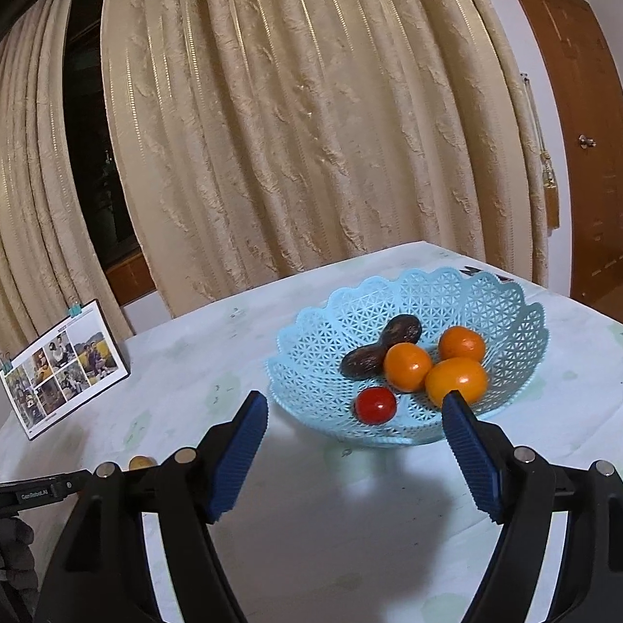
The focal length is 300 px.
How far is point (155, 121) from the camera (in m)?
0.505
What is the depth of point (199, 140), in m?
0.506
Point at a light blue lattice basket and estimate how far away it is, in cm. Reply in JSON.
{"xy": [307, 385], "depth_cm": 23.3}
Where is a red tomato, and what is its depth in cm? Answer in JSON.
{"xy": [375, 403], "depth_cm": 20.6}
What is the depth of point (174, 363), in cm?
39.4
